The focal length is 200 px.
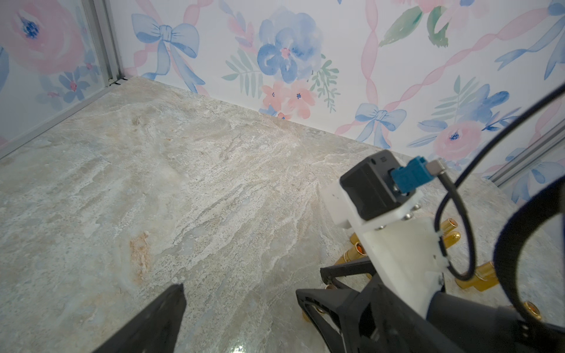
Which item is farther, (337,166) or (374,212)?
(337,166)

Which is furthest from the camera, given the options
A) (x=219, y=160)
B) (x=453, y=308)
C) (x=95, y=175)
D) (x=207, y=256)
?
(x=219, y=160)

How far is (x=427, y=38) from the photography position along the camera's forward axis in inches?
17.58

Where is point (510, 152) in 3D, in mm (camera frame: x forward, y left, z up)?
(622, -730, 78)

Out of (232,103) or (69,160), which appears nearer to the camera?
(69,160)

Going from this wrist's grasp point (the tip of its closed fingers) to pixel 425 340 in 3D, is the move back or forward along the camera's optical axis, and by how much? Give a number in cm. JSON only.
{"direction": "back", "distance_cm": 3.3}

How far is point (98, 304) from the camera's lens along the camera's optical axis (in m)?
0.182

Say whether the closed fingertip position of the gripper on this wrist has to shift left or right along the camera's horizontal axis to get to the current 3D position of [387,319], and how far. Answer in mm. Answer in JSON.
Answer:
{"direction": "right", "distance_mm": 45}

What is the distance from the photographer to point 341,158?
488 mm

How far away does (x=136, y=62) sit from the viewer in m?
0.483

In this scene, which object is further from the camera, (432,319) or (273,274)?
(273,274)

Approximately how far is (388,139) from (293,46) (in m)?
0.380

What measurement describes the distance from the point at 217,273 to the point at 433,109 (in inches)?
25.74

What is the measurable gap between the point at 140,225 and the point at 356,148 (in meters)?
0.506

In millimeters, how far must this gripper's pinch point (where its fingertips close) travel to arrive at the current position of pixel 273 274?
164

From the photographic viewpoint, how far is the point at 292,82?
510 millimetres

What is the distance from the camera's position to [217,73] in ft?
1.635

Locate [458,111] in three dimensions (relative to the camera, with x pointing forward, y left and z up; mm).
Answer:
(548, -498, 175)

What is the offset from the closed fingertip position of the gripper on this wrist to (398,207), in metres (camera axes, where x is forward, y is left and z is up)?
(0.027, -0.074, 0.034)

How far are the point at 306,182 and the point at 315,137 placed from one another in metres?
0.178

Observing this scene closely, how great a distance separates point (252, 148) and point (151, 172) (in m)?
0.184

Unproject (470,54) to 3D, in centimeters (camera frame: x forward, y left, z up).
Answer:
(46.3, -45.1, 27.3)

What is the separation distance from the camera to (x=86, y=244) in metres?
0.212

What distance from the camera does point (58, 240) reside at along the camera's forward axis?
0.207m

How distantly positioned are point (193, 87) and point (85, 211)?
38.8cm

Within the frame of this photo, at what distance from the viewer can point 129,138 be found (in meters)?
0.334

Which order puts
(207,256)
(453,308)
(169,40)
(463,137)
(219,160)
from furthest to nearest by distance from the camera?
(463,137) > (169,40) > (219,160) > (207,256) > (453,308)
